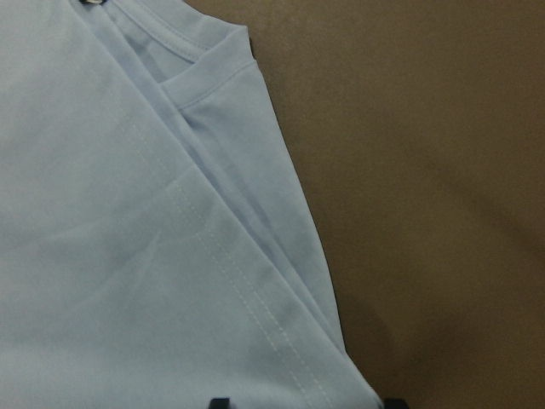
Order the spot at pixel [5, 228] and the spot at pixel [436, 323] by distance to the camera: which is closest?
The spot at pixel [436, 323].

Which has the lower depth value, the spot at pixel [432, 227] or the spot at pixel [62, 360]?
The spot at pixel [432, 227].

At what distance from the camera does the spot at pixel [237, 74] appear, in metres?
0.190 m.

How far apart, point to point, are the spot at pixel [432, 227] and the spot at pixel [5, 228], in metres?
0.209 m.

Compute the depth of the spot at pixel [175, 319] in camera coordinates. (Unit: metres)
0.177 m.

